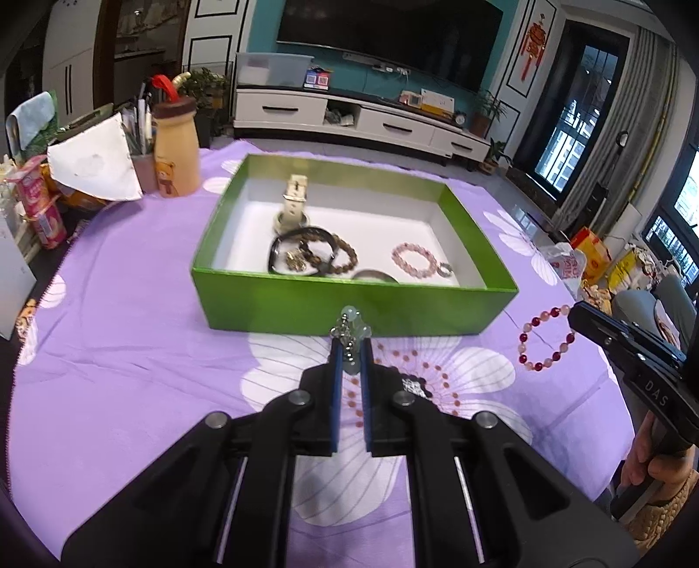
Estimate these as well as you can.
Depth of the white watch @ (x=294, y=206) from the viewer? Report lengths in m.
0.268 m
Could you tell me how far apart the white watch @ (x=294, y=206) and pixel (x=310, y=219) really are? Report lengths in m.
0.070 m
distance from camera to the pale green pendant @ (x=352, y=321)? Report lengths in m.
0.136 m
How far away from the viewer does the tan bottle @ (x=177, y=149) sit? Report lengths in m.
0.275 m
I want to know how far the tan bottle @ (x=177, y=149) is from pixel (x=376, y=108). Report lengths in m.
1.685 m
